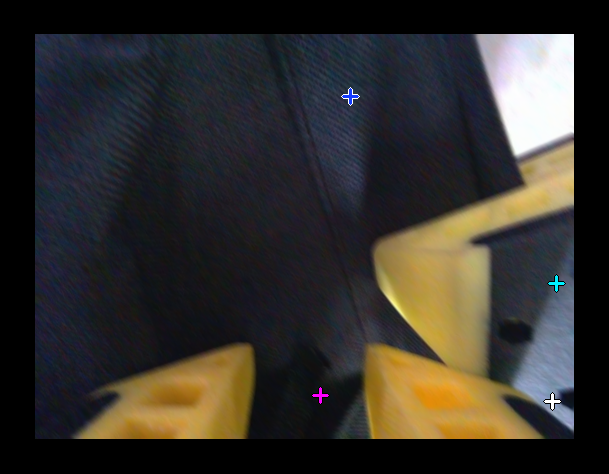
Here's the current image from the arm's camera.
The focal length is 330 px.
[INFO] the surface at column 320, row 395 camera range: 10.3 centimeters
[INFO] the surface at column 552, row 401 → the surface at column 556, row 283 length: 2.7 centimeters
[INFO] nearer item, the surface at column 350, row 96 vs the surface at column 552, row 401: The surface at column 552, row 401
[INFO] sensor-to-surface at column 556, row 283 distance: 5.4 centimeters
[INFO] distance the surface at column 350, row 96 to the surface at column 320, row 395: 8.8 centimeters
